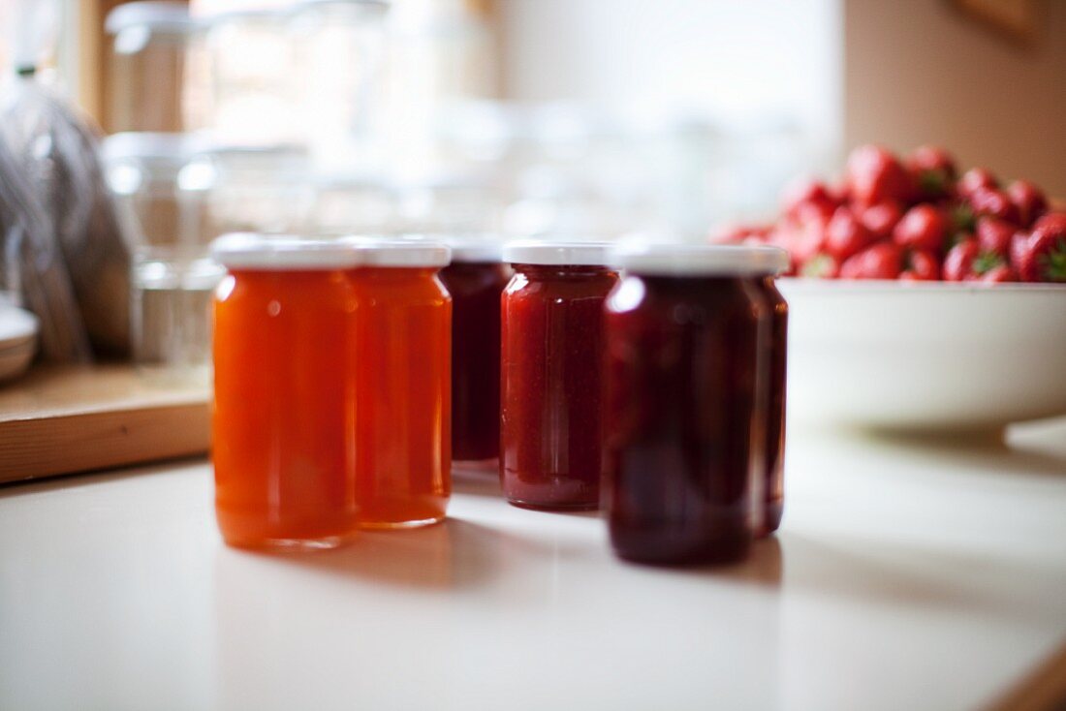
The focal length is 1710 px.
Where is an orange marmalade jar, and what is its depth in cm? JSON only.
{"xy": [285, 392], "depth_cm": 65.0}
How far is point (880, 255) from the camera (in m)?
0.986
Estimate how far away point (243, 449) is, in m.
0.653
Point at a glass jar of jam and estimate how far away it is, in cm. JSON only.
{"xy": [688, 401], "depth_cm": 61.9}
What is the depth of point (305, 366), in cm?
65.1
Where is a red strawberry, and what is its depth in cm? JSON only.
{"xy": [874, 262], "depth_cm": 98.7}
